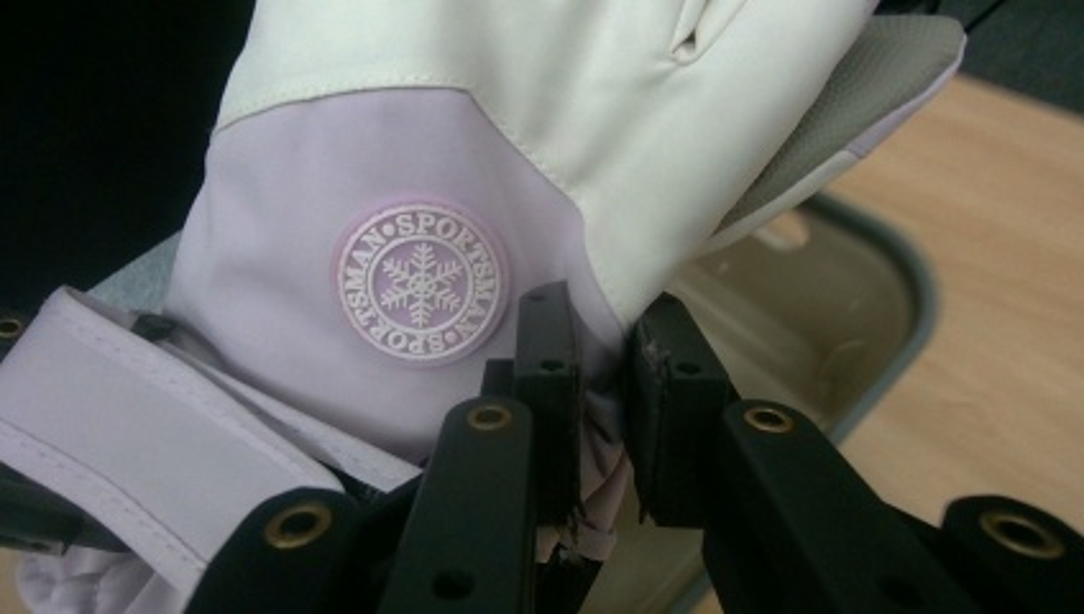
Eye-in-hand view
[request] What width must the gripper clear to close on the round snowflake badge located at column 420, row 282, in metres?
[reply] 0.027m
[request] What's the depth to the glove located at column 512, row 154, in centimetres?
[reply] 8.9cm
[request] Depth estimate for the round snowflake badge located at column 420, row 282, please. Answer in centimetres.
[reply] 9.0cm
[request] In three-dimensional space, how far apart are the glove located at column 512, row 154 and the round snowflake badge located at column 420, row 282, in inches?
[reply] 1.0in
